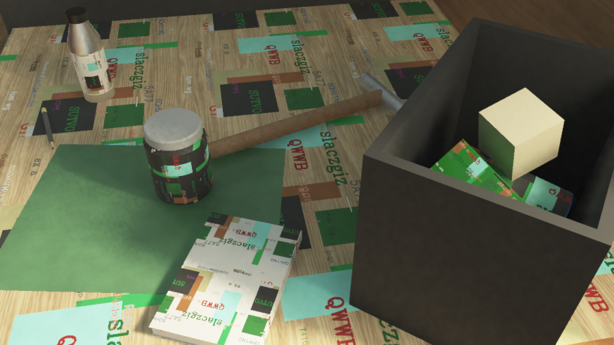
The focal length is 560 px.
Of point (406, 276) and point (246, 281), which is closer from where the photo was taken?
point (406, 276)

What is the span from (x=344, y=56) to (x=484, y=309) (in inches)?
24.58

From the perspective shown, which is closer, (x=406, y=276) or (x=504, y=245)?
(x=504, y=245)

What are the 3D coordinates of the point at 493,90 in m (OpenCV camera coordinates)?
(0.234, -0.103, 0.702)

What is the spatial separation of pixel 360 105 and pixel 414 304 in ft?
1.309

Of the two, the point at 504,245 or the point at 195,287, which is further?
the point at 195,287

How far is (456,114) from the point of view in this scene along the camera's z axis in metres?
0.727

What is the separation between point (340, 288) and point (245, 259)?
0.115m

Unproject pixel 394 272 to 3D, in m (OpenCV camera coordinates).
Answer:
(0.086, 0.098, 0.550)

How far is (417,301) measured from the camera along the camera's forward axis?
0.558m

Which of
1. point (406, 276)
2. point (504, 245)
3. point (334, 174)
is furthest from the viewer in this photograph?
point (334, 174)

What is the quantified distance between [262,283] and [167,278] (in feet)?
0.378

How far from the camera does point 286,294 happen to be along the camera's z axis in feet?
2.085

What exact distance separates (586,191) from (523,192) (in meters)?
0.152

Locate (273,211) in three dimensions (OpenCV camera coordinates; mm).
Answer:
(-44, 51, 732)

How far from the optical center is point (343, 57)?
1.025 metres

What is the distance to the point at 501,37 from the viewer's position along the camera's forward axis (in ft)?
2.152

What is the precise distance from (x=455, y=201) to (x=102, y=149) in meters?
0.565

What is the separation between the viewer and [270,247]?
2.181 ft

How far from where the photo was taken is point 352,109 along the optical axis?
2.877 ft

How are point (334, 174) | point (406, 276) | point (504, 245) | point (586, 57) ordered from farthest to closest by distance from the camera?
point (334, 174) → point (586, 57) → point (406, 276) → point (504, 245)

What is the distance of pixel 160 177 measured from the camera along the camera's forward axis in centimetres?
70.4

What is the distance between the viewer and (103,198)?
74.8cm
